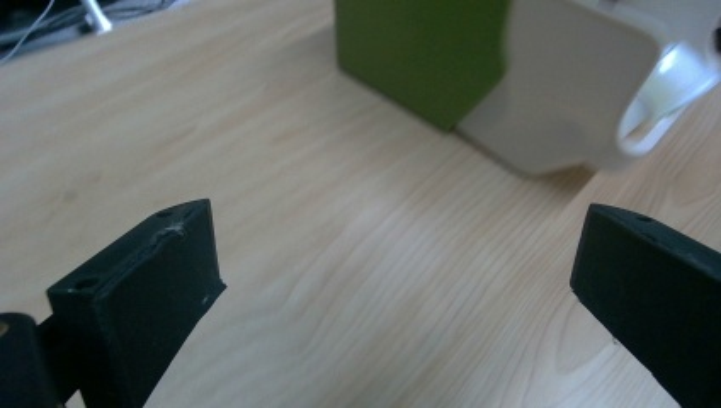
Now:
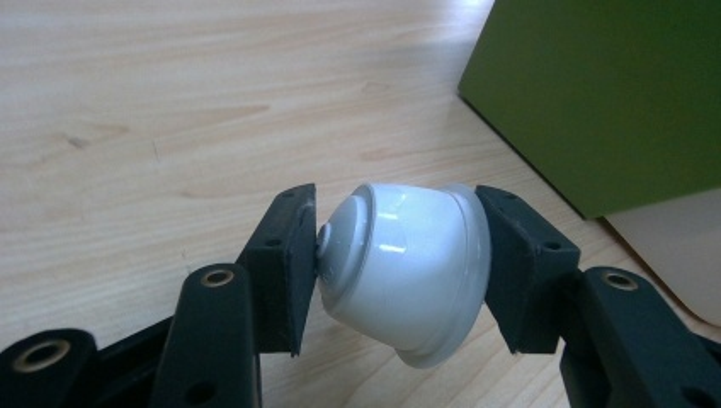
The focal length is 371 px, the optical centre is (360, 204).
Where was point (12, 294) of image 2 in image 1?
hidden
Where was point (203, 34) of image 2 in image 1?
[131, 86]
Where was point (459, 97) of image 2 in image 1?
[341, 70]
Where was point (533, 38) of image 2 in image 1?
[365, 14]
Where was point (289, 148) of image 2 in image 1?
[220, 151]
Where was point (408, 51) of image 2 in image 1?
[296, 46]
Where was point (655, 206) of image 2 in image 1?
[476, 108]
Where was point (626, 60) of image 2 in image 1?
[420, 16]
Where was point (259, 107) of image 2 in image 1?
[190, 129]
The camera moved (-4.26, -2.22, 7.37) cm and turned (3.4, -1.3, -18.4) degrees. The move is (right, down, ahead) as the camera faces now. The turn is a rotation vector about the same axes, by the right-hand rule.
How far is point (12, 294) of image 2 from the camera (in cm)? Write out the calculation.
Match in image 1: hidden, so can't triangulate
Depth ~ 12.7 cm
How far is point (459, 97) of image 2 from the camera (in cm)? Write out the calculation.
Match in image 1: (341, 70)
Lens distortion: small
With the camera's turn undone = (341, 70) rotated by (-3.4, 1.3, 18.4) degrees = (389, 96)
Parallax in x = 389 - 459 = -70 px
Pixels from centre = 389 - 360 = 29 px
Depth = (focal length * move right - pixels from centre * move ahead) / parallax = (371 * (-4.26) - 29 * 7.37) / (-70) = (-1580.46 - 213.73) / (-70) = -1794.19 / (-70) = 25.6 cm
